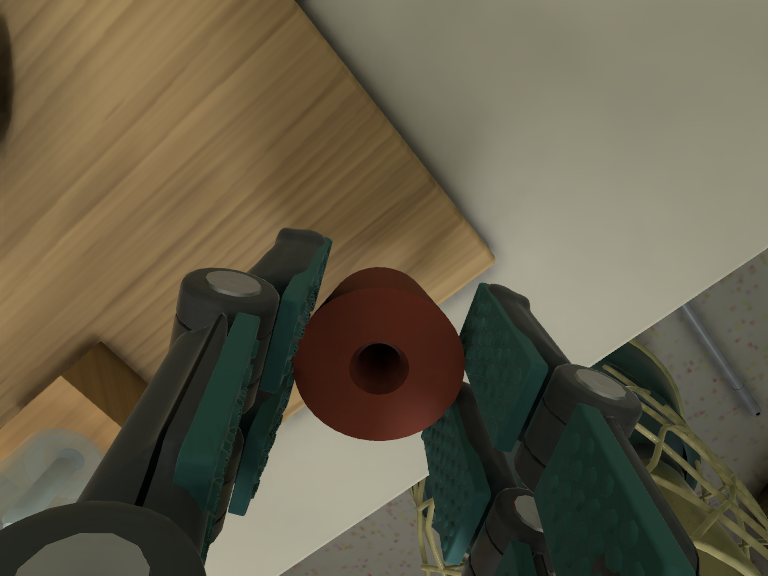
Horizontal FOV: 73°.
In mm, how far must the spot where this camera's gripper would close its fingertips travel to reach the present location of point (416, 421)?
19

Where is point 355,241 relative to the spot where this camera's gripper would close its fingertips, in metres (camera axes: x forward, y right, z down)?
(0.108, -0.012, -0.042)

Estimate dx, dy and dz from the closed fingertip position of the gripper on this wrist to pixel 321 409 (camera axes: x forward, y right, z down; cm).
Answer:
(0.8, -1.5, 1.0)

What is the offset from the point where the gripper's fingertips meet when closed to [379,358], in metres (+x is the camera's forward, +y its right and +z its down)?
(0.021, 0.000, -0.001)

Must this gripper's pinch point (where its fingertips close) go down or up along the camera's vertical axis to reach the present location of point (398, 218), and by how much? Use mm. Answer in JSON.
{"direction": "up", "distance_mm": 52}

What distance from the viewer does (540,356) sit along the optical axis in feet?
0.33

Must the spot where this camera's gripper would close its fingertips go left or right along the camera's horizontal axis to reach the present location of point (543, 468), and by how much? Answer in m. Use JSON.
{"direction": "right", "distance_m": 0.029}

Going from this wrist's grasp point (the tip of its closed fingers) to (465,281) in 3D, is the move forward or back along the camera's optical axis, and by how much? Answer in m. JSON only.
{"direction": "forward", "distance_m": 0.115}

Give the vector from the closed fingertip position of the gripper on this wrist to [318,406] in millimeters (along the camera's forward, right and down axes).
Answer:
(7, -16, 9)

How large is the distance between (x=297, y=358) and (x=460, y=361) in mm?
41

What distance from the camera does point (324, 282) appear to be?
0.24 m

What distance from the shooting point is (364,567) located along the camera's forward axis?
4.378 ft

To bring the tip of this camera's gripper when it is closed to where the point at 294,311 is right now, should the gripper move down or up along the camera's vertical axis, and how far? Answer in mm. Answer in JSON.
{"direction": "up", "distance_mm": 17}

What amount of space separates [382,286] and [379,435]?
0.135 feet

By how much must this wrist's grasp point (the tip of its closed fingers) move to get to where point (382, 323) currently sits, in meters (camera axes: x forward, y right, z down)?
(0.000, 0.001, -0.013)

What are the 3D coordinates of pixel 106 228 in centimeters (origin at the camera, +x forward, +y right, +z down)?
(23.2, -12.3, -2.6)

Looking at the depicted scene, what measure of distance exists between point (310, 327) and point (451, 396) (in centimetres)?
4.0

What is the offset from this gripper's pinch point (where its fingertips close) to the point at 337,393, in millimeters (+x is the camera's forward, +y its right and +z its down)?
(6, -11, 6)

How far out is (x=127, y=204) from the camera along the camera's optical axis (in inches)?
9.00

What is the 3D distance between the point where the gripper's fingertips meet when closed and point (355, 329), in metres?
0.01
